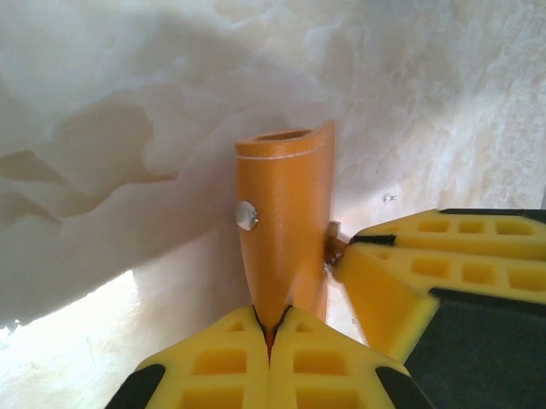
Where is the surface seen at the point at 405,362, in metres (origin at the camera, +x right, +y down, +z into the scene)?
(0.039, 0.044, 0.093)

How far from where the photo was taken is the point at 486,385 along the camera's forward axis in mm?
84

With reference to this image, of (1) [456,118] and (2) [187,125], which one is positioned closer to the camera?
(2) [187,125]

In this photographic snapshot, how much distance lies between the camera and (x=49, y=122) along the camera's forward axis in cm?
8.2

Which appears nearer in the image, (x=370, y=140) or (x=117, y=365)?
(x=117, y=365)

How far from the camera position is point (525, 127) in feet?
1.158

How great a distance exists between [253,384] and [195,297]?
71mm

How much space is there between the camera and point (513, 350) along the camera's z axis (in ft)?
0.255

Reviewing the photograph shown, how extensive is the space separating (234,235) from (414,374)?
2.93 inches

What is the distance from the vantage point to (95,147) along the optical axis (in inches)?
3.56

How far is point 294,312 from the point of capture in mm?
87

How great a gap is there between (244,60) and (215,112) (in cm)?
2.1

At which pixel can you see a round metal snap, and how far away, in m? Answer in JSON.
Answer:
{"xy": [246, 215], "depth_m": 0.080}

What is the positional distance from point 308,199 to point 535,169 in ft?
1.563

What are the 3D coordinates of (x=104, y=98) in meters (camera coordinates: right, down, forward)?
(-0.043, -0.029, 0.089)

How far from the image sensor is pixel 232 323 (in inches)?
3.22

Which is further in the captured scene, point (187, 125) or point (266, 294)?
point (187, 125)

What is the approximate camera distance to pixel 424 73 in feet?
0.629
